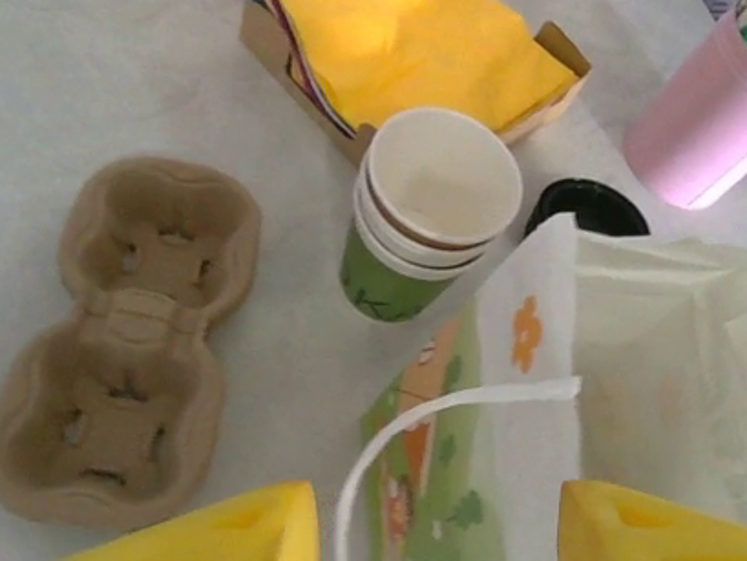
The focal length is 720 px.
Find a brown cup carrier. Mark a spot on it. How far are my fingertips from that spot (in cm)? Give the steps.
Where the fingertips would meet: at (437, 520), depth: about 9.3 cm
Brown cup carrier: at (123, 338), depth: about 38.3 cm
Forward = object depth - fingertip depth = 38.3 - 9.3 = 29.0 cm
Right of the fingertips: about -16.6 cm
Down from the fingertips: about 1.3 cm
Total distance = sqrt(forward^2 + right^2 + down^2) = sqrt(29.0^2 + (-16.6)^2 + 1.3^2) = 33.4 cm
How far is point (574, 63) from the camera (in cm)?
61.2
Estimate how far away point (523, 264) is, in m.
0.253
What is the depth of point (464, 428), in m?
0.278
